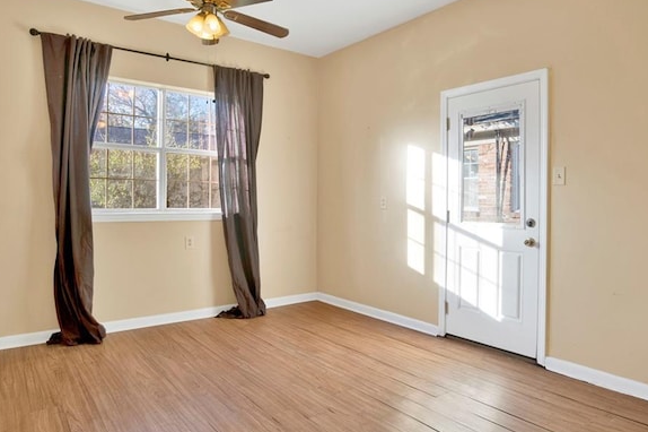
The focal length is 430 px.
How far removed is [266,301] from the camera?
192 inches

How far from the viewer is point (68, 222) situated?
359cm

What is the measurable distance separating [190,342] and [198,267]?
0.93 meters

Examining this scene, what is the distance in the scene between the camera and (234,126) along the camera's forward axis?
4.50 metres

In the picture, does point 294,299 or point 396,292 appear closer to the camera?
point 396,292

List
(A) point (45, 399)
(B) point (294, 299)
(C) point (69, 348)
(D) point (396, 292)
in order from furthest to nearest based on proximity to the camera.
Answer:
(B) point (294, 299)
(D) point (396, 292)
(C) point (69, 348)
(A) point (45, 399)

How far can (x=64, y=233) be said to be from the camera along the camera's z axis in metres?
3.57

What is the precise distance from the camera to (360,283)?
4754 millimetres

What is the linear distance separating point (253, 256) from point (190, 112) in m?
1.62

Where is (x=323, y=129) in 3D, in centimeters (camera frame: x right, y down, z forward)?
(-1, -105, 524)

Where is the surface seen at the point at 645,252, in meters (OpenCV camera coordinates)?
(1.97, 0.22, 2.64)

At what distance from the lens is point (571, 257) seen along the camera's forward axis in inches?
118

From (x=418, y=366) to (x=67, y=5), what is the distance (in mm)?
4125

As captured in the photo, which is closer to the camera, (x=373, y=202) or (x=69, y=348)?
(x=69, y=348)

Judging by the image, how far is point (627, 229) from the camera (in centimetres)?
271

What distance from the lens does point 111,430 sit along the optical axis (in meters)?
2.26

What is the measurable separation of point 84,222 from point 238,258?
147cm

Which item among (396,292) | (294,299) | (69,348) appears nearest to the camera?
(69,348)

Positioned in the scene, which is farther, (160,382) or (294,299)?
(294,299)

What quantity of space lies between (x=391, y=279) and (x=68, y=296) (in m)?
2.91

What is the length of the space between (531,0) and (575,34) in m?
0.47

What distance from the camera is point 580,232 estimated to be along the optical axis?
2.93m

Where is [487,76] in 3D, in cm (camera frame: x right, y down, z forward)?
(133, -113, 349)
